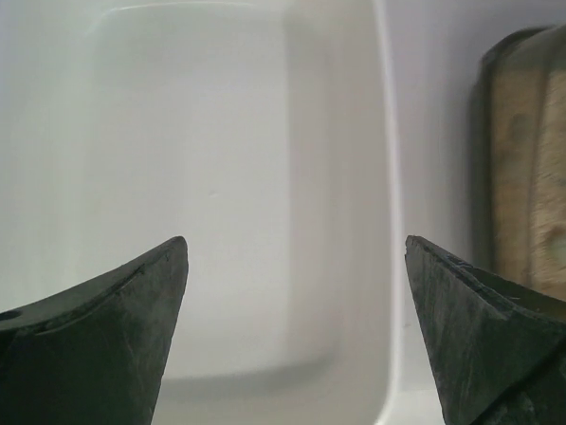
Is the white tub seen at (210,108) to your left, gripper-wise? Yes or no?
=> yes
Compute the distance along the gripper's forward axis from the finger tips to the white tub seen at (210,108). [centimetres] Roughly is fine.
=> 24
